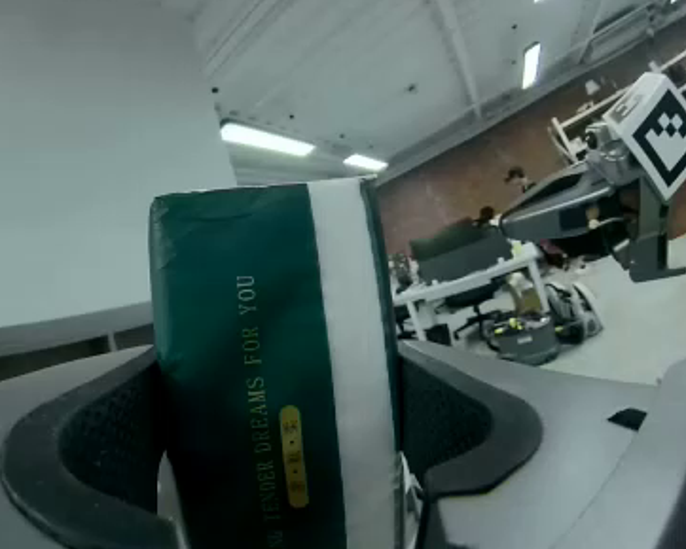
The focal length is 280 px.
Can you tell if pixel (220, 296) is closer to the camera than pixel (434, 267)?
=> Yes.
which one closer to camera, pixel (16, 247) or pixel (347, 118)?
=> pixel (16, 247)
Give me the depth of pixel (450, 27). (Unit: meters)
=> 1.87
